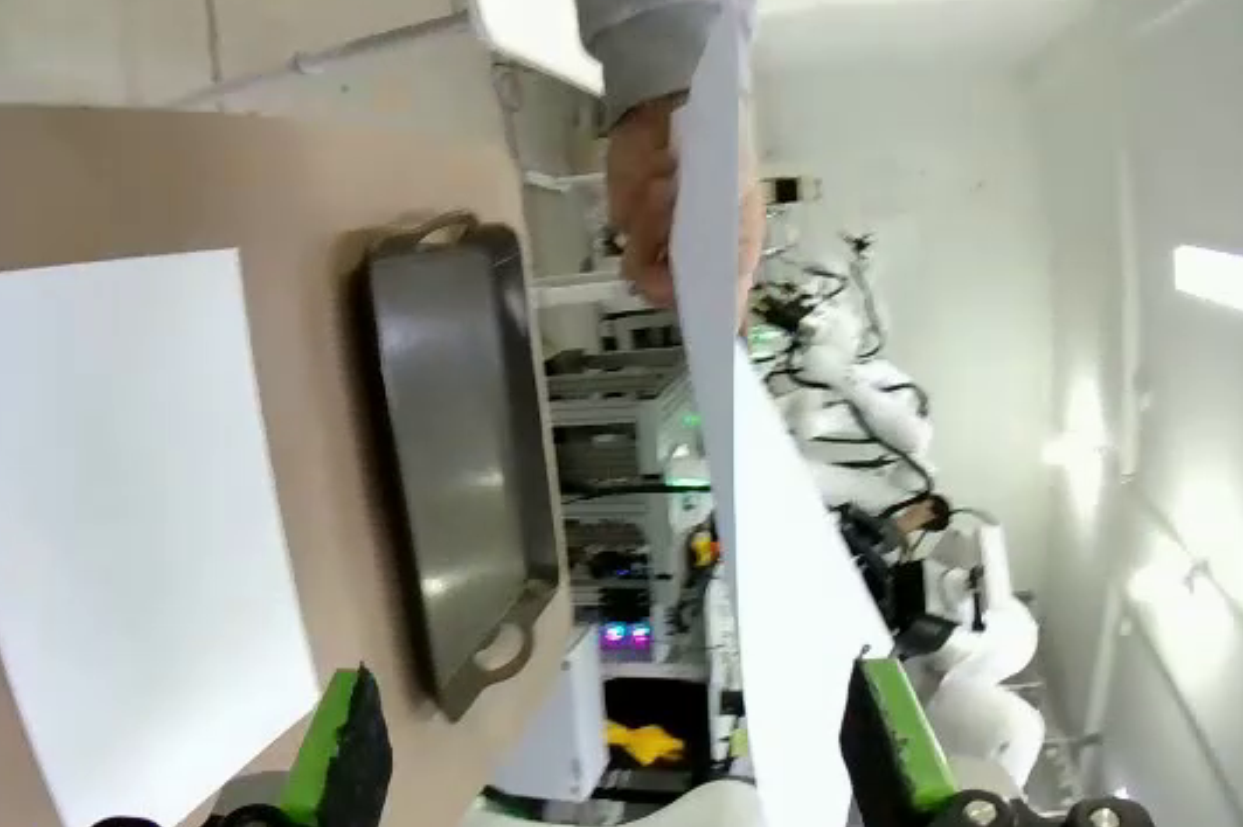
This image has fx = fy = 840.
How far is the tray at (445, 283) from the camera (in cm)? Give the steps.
Actual span ≈ 41.2 cm
Edge pixels: (435, 220), (494, 683)
Span in the image = √((494 - 435)² + (683 - 220)²) = 467 px
Distance = focal length × actual span / span in the image = 840 × 41.2 / 467 = 74.1 cm
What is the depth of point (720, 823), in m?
0.848
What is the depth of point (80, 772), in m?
0.326
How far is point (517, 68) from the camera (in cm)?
328.9
